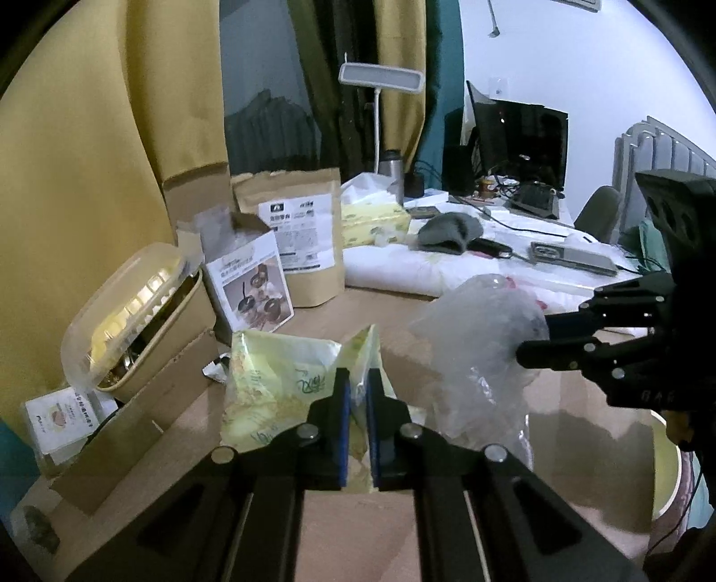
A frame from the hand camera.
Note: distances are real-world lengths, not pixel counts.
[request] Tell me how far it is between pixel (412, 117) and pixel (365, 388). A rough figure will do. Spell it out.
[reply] seventy-four centimetres
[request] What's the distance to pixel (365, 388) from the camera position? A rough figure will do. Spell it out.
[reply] eleven centimetres
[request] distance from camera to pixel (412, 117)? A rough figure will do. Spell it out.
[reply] fifty-nine centimetres
